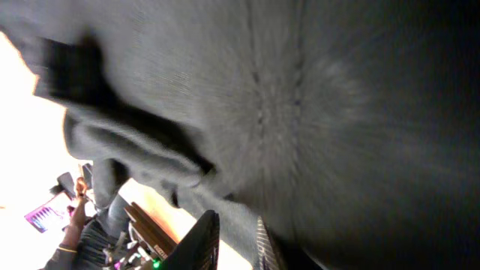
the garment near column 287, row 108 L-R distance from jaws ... right: 14 millimeters
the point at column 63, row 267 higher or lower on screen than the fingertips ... lower
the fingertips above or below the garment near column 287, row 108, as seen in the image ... below
